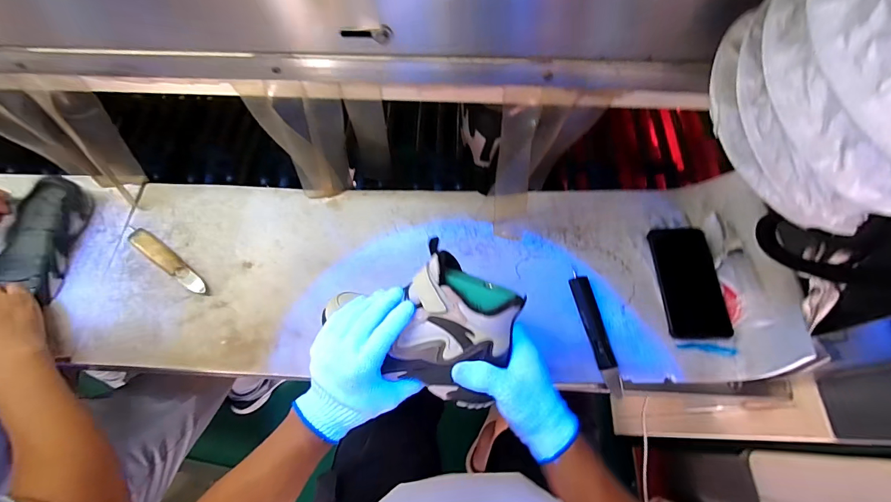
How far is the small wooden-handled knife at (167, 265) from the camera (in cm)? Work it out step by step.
Edges: (132, 231), (207, 294)
Actual span across the line of sight ≈ 14.7 cm
Span in the image = sqrt((207 - 132)^2 + (294 - 231)^2) = 98 px
Focal length ≈ 390 px
Depth = focal length * actual span / span in the image = 390 * 14.7 / 98 = 58.5 cm
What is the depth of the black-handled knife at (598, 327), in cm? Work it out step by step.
Edges: (576, 273), (619, 397)
Actual span across the line of sight ≈ 18.4 cm
Span in the image = sqrt((619 - 576)^2 + (397 - 273)^2) = 131 px
Depth = focal length * actual span / span in the image = 390 * 18.4 / 131 = 54.8 cm
